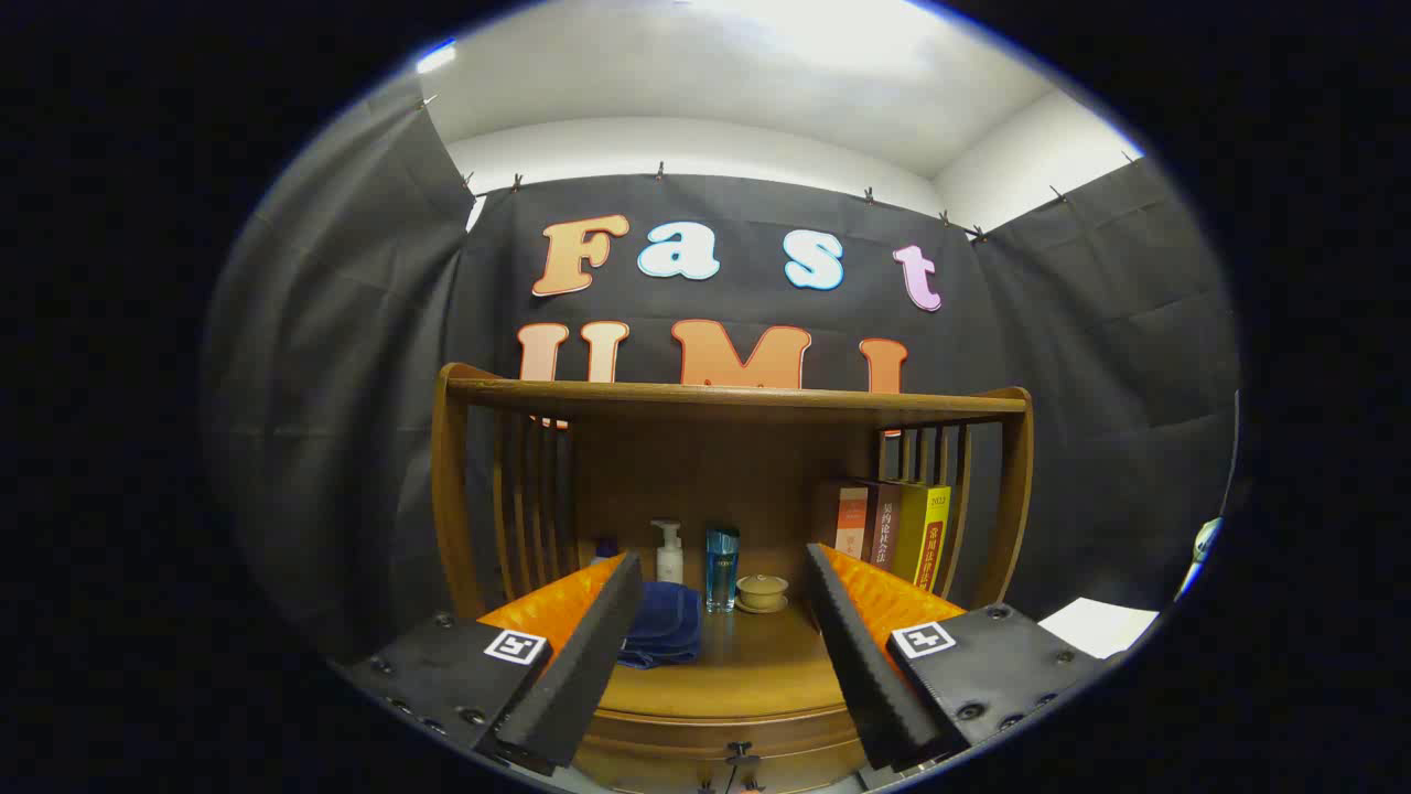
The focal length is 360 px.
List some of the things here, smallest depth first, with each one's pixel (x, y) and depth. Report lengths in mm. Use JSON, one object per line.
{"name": "wooden shelf", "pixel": [567, 400], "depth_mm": 297}
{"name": "dark blue cloth", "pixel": [666, 628], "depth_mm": 393}
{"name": "book", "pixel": [924, 514], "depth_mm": 405}
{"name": "book", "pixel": [841, 517], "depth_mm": 460}
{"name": "book", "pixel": [884, 497], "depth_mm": 467}
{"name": "teal bottle", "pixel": [722, 543], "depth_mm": 548}
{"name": "white pump bottle", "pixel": [669, 558], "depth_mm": 563}
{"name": "orange letter", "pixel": [709, 356], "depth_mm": 882}
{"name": "orange letter", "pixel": [603, 338], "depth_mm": 886}
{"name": "orange letter", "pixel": [540, 342], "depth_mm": 887}
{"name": "orange letter", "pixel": [884, 357], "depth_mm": 921}
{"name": "orange letter", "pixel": [572, 243], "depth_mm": 932}
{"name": "light blue letter", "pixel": [685, 248], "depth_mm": 940}
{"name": "light blue letter", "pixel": [815, 256], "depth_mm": 967}
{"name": "pink letter", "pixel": [916, 268], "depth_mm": 1001}

